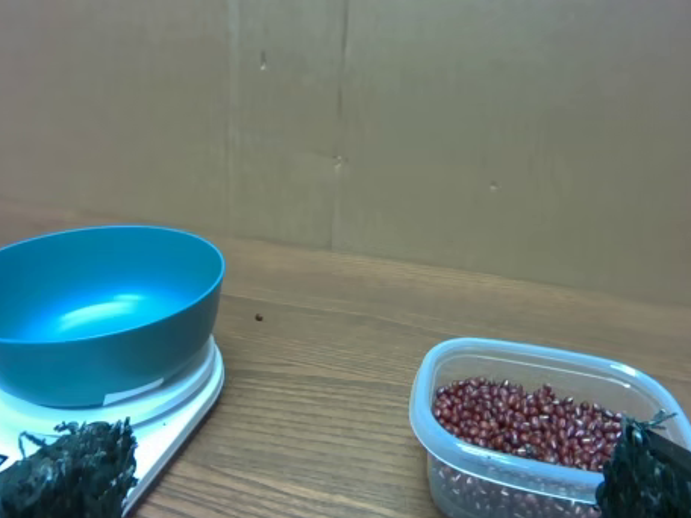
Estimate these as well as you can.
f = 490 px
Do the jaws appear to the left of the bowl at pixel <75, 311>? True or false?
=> False.
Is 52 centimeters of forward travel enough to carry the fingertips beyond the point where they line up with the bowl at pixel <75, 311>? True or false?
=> True.
